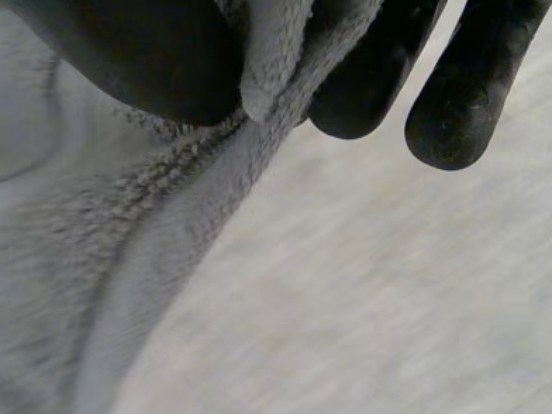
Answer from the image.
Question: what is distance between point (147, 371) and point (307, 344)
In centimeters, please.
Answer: about 16.5 cm

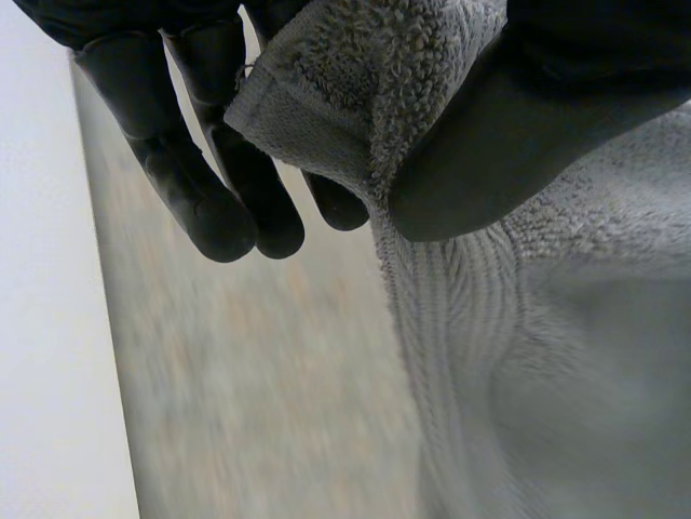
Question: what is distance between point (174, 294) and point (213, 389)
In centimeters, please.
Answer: about 14.3 cm

